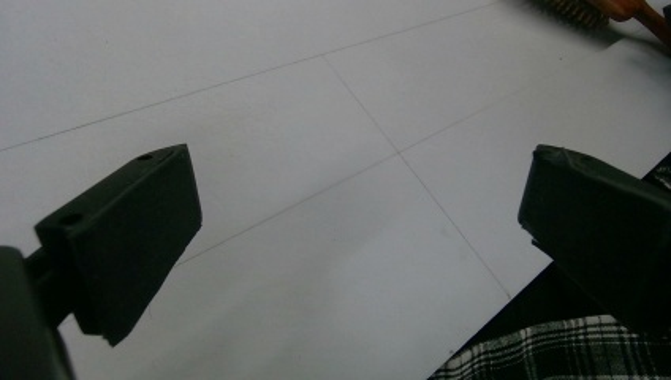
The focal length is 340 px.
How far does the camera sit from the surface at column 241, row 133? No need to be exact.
20 cm
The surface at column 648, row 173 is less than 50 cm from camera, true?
yes
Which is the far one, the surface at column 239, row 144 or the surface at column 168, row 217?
the surface at column 239, row 144
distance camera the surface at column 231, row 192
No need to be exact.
18 cm
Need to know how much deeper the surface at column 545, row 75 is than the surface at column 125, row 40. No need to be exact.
8 cm
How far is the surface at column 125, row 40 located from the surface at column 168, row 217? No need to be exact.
19 cm
